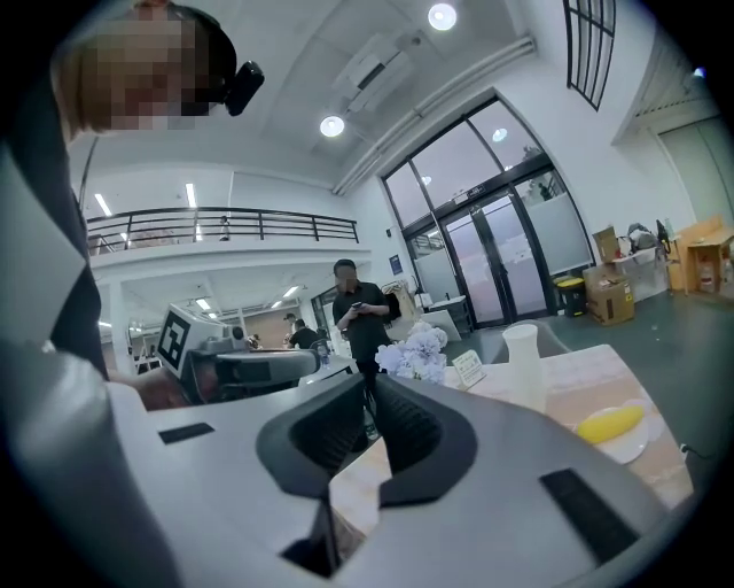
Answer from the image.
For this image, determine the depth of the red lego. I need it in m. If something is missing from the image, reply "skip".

skip

Length of the straight line joining the point at (442, 256) and the tall white vase seen at (522, 354) (m)? If something is missing from the image, reply "skip".

Roughly 3.73m in a straight line.

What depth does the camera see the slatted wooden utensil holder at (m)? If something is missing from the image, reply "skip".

skip

